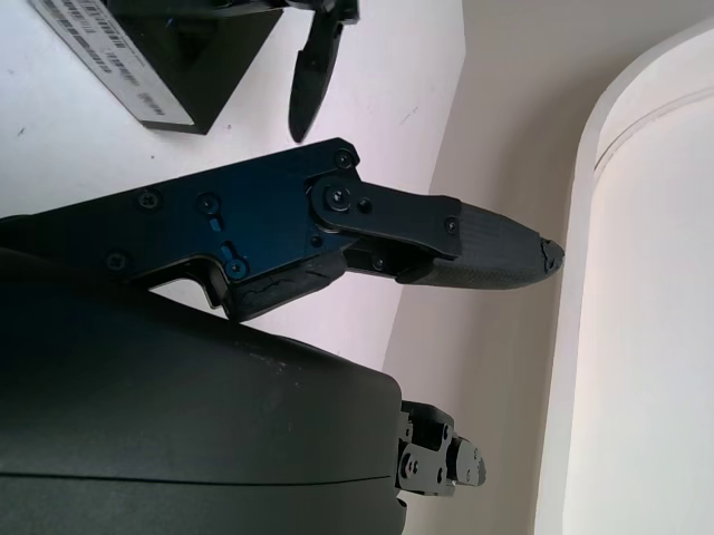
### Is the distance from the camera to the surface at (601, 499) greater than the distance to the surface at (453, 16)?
No

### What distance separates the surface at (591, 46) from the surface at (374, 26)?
91.4 centimeters

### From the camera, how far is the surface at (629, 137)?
103.3 centimeters

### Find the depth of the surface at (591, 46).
111.5 centimeters

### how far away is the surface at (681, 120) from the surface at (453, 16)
63.0 centimeters

